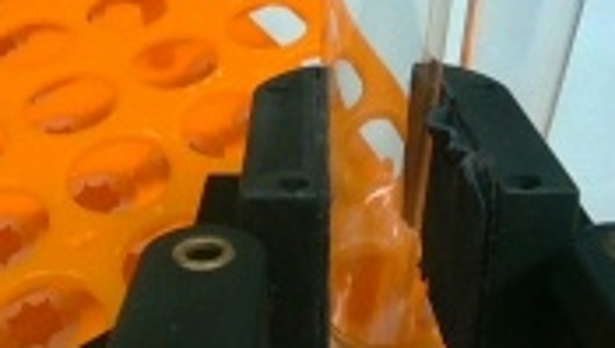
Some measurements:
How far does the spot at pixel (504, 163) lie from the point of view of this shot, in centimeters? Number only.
7.6

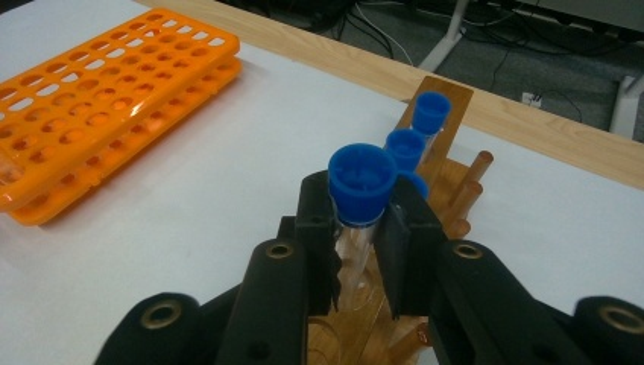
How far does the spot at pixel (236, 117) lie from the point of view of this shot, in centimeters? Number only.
33.0

